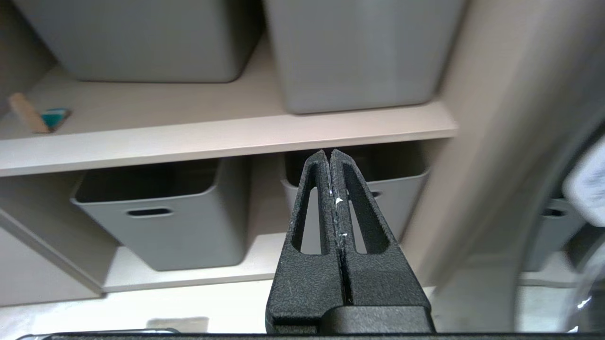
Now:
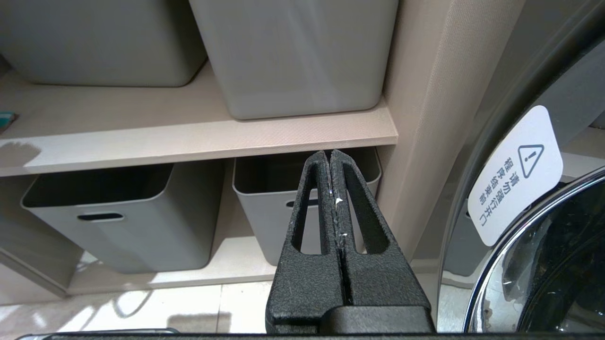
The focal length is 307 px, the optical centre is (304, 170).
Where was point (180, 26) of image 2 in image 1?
[234, 22]
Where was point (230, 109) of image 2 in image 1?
[289, 104]
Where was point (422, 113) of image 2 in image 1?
[494, 105]
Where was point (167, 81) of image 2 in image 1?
[216, 77]
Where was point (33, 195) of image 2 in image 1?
[83, 191]
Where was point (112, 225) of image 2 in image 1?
[158, 221]
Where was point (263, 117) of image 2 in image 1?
[319, 111]
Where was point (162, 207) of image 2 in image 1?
[209, 202]
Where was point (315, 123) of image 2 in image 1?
[371, 117]
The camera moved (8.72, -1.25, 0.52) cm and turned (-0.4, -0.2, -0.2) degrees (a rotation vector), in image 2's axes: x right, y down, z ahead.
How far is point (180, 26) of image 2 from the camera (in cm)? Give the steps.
In image 1: (234, 22)
Lens distortion: small
Corrected for the turn = (234, 22) rotated by (0.4, 0.2, 0.2) degrees = (235, 19)
Shift in x = 235 − 180 = 55 px
Pixels from centre = 235 − 304 = -69 px
Depth = (focal length × move right − pixels from centre × move ahead) ÷ shift = (307 × 8.72 − (-69) × 0.52) ÷ 55 = (2677.04 − (-35.88)) ÷ 55 = 2712.92 ÷ 55 = 49.3 cm
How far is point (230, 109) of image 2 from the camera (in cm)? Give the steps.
In image 1: (289, 104)
Lens distortion: small
Corrected for the turn = (289, 104) rotated by (0.4, 0.2, 0.2) degrees = (290, 102)
Shift in x = 290 − 230 = 60 px
Pixels from centre = 290 − 304 = -14 px
Depth = (focal length × move right − pixels from centre × move ahead) ÷ shift = (307 × 8.72 − (-14) × 0.52) ÷ 60 = (2677.04 − (-7.28)) ÷ 60 = 2684.32 ÷ 60 = 44.7 cm
